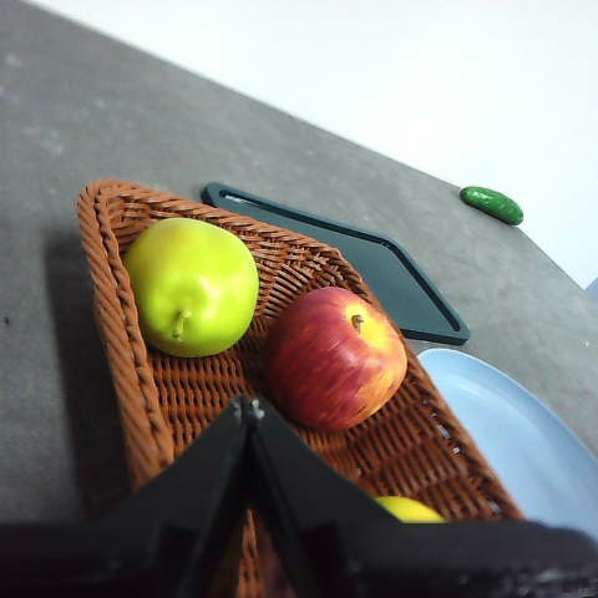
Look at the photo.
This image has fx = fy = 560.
Suppose a robot must pull the basket near column 121, row 329, not push it, so it ends up further off-centre in the image. Which side of the basket near column 121, row 329 should the gripper hold, left or right?
A. right B. left
=> B
Seen from the camera, would moving rightward make the gripper's sideways miss of the lemon near column 410, row 508 worse?
A. yes B. no
=> B
